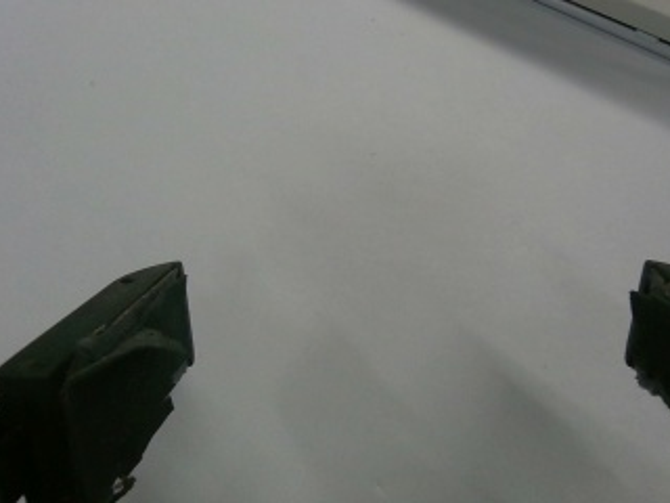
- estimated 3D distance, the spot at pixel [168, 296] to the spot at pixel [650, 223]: 15.1 cm.
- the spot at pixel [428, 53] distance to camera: 19.6 cm.
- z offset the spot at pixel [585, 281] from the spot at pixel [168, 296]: 5.2 cm.
